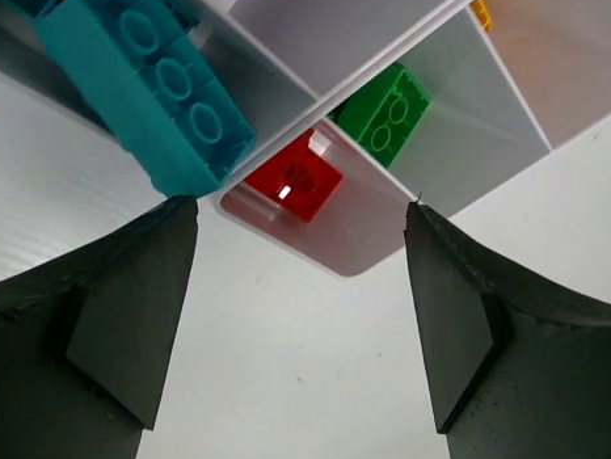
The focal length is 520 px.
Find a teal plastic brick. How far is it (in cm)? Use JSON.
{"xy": [113, 34], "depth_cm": 12.9}
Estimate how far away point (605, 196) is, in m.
0.54
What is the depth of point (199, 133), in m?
0.14
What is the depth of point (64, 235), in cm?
22.8
